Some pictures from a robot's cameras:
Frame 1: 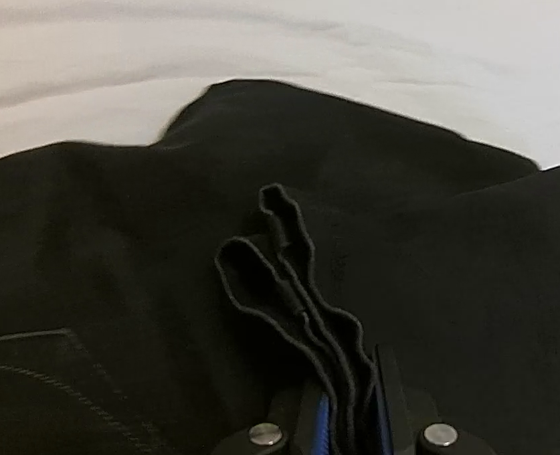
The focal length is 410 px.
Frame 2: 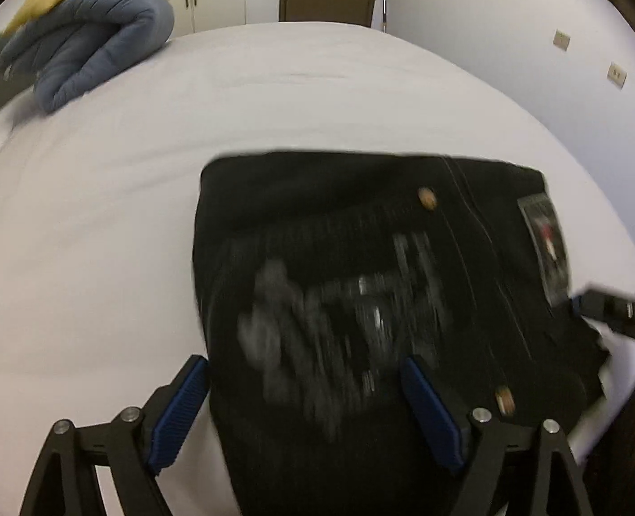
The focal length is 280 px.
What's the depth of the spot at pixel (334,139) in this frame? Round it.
~22 cm
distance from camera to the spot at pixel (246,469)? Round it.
~8 cm
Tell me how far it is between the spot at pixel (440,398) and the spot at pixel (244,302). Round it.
~9 cm
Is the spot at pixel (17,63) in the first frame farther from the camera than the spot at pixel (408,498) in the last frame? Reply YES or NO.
YES
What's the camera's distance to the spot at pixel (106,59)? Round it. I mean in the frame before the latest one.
~15 cm
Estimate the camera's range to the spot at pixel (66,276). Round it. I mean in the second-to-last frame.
~11 cm
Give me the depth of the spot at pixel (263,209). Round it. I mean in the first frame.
~13 cm
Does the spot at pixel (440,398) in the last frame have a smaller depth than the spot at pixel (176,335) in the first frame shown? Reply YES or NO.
YES
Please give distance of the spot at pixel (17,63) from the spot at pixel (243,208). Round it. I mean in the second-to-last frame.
~11 cm
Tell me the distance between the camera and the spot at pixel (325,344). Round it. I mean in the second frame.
~11 cm
